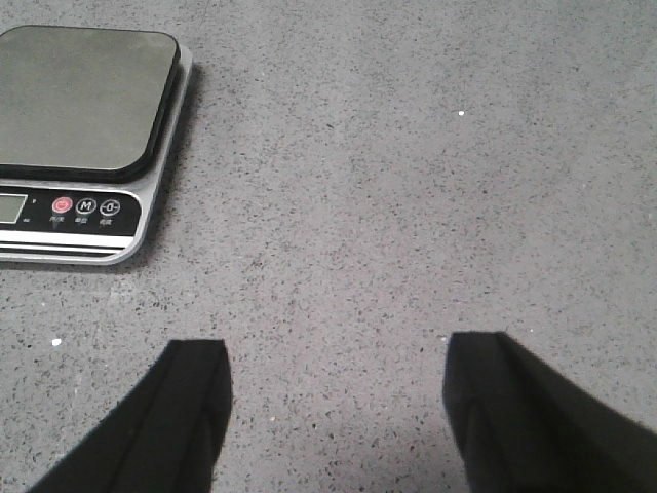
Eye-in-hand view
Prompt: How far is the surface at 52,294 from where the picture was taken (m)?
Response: 0.30 meters

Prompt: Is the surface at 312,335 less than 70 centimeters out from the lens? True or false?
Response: True

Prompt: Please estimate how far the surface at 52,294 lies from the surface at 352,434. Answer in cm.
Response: 19 centimeters

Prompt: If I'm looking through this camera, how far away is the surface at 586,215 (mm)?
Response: 354 millimeters

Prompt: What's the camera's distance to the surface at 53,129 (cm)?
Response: 33 centimeters

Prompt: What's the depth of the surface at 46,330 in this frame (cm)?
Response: 29 centimeters

